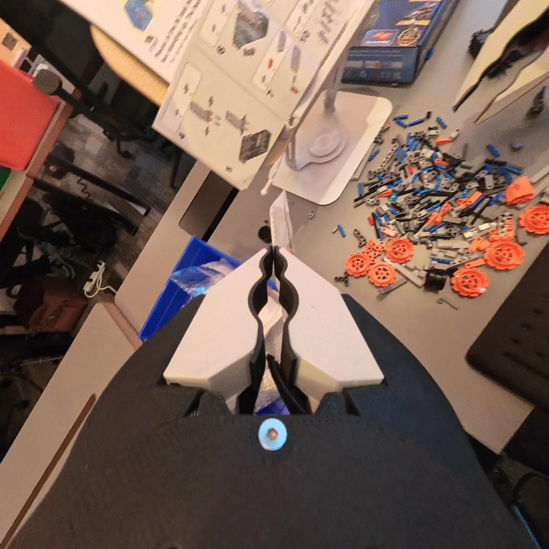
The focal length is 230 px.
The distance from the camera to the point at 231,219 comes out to 0.518m.
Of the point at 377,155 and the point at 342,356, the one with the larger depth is the point at 377,155.
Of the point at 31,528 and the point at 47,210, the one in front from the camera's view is the point at 31,528.
